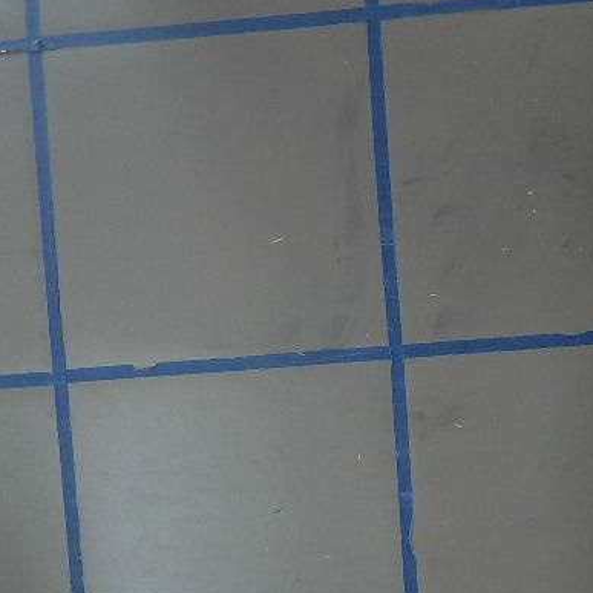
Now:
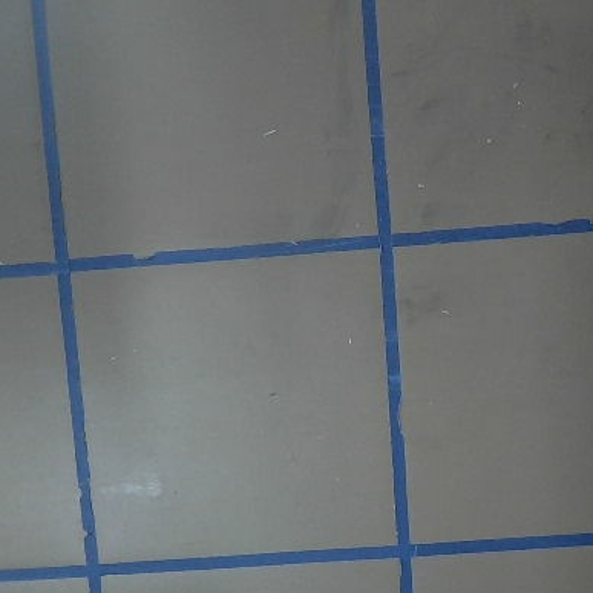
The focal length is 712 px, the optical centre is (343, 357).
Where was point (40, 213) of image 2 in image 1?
[37, 322]
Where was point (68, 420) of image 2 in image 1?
[62, 537]
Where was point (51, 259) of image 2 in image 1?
[48, 369]
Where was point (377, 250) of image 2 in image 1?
[388, 361]
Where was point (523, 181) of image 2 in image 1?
[539, 291]
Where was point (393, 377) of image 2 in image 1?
[404, 494]
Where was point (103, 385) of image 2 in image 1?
[100, 500]
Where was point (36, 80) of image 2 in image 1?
[35, 186]
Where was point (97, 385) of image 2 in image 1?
[93, 500]
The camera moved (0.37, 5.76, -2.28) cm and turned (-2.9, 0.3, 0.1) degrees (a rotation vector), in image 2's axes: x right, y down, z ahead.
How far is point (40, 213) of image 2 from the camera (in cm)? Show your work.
In image 1: (37, 322)
Lens distortion: small
Corrected for the turn = (37, 322) rotated by (2.9, -0.3, -0.1) degrees = (31, 286)
Disparity in y = 286 - 213 = 73 px
Pixels from centre = 286 - 357 = -71 px
Depth = (focal length * move down - pixels from centre * move ahead) / disparity = (712 * 5.76 - (-71) * (-2.28)) / 73 = (4101.12 - 161.88) / 73 = 3939.24 / 73 = 54.0 cm
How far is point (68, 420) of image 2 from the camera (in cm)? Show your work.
In image 1: (62, 537)
Lens distortion: small
Corrected for the turn = (62, 537) rotated by (2.9, -0.3, -0.1) degrees = (61, 500)
Disparity in y = 500 - 420 = 80 px
Pixels from centre = 500 - 357 = 143 px
Depth = (focal length * move down - pixels from centre * move ahead) / disparity = (712 * 5.76 - 143 * (-2.28)) / 80 = (4101.12 - (-326.04)) / 80 = 4427.16 / 80 = 55.3 cm
